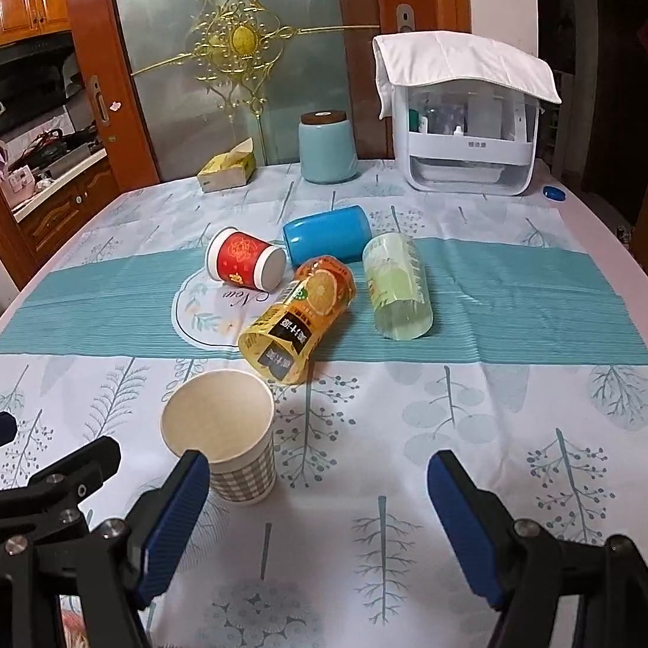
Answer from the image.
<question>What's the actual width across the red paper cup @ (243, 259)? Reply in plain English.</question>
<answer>The red paper cup @ (243, 259) has a width of 0.060 m.</answer>
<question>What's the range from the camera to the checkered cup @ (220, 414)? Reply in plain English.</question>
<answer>The scene depth at the checkered cup @ (220, 414) is 0.236 m.</answer>
